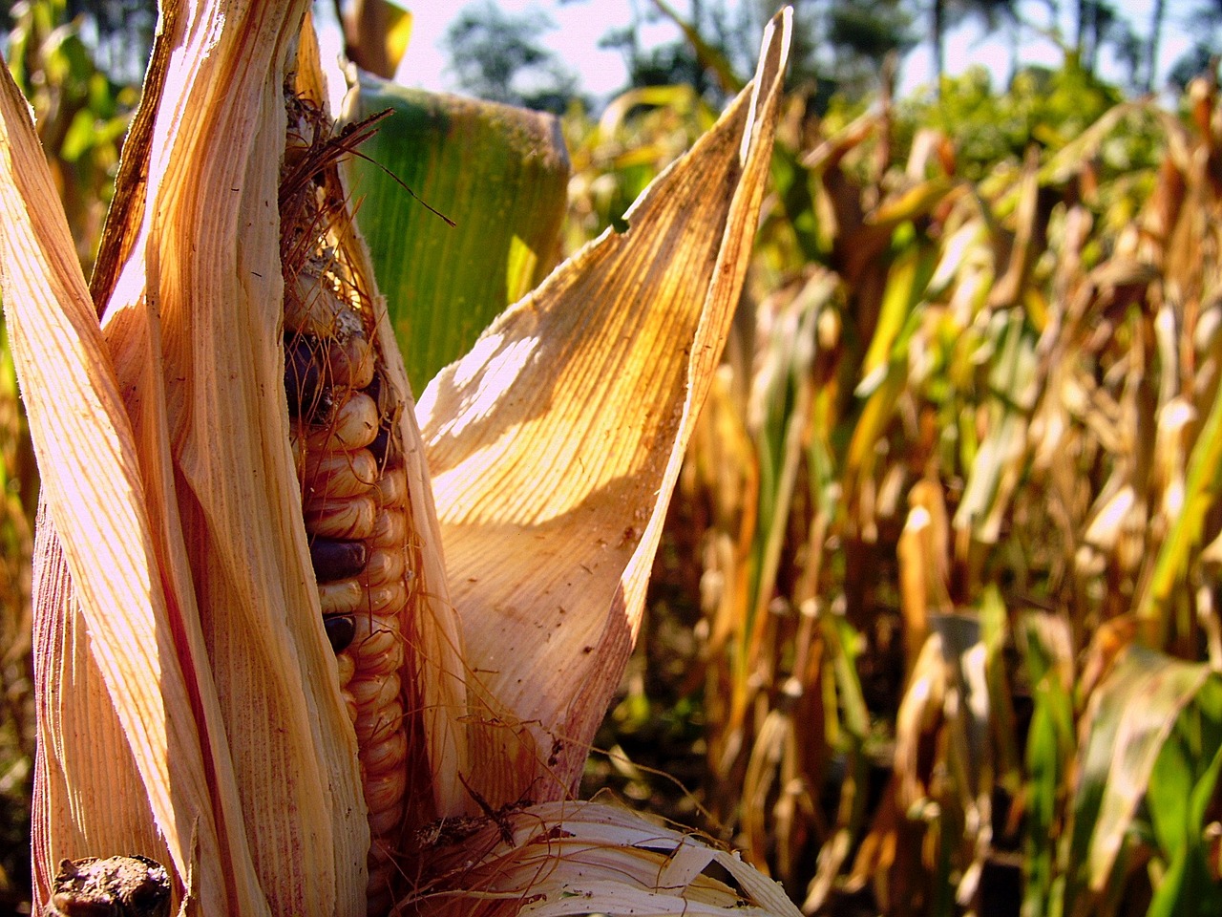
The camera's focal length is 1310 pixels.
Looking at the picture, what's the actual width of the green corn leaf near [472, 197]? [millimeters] The green corn leaf near [472, 197]: about 45 mm.
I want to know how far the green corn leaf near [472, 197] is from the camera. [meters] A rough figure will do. Its depth is about 0.23 m.
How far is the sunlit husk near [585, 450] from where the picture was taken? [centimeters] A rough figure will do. It's 18 cm away.
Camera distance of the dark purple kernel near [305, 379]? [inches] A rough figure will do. Approximately 6 in.
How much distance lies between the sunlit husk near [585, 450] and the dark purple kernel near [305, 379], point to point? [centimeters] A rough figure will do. I'd say 5 cm.
